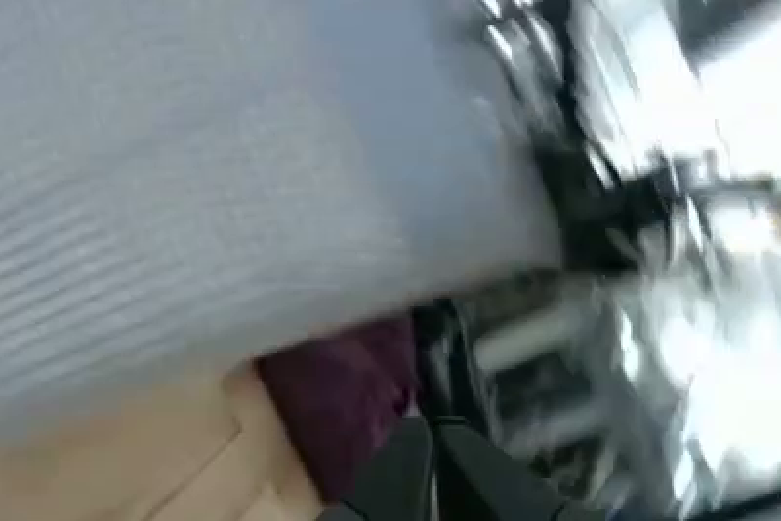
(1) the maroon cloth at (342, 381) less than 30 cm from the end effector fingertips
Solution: No.
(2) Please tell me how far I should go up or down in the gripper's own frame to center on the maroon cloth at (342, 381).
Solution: Down: 16.8 cm.
